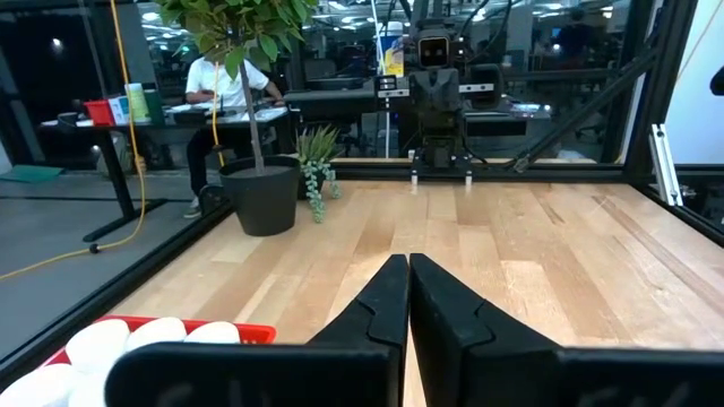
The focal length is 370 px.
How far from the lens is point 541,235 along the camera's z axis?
505 mm

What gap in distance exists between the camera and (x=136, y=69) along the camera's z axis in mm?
3330

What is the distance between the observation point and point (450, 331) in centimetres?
6.5

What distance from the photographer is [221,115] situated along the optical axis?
1975mm

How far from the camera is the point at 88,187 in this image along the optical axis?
3.37m

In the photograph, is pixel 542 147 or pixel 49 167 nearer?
pixel 542 147

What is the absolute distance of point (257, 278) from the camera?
436 millimetres

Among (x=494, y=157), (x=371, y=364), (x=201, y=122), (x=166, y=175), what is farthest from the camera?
(x=166, y=175)

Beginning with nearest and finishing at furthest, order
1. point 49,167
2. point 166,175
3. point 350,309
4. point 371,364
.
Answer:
point 371,364 < point 350,309 < point 166,175 < point 49,167

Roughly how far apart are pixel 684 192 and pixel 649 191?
98 millimetres

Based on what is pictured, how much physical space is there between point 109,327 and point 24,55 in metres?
4.43

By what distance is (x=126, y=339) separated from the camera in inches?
9.45

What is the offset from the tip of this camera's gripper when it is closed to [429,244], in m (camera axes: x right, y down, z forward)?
(0.076, 0.031, 0.386)

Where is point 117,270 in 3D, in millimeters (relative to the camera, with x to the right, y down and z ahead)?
(-1384, 352, 2021)

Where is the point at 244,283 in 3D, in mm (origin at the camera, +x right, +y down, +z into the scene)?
(-142, 89, 429)

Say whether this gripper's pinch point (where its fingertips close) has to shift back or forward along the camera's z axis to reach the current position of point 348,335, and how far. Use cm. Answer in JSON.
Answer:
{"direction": "back", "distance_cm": 5.0}

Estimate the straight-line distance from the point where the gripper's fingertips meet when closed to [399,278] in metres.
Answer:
0.03

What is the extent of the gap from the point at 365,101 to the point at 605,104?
598 mm

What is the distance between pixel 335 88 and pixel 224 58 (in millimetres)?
708

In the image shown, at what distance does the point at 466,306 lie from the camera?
2.81 inches

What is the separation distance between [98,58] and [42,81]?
637mm

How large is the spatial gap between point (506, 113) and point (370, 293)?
1.07 m

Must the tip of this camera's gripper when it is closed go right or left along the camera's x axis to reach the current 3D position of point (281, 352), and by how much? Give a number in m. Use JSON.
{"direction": "left", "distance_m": 0.018}

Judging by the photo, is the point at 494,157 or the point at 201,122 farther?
the point at 201,122

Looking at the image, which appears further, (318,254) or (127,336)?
(318,254)

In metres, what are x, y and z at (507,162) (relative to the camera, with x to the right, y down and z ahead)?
(0.282, -0.090, 0.727)

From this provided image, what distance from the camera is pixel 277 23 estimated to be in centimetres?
41.3
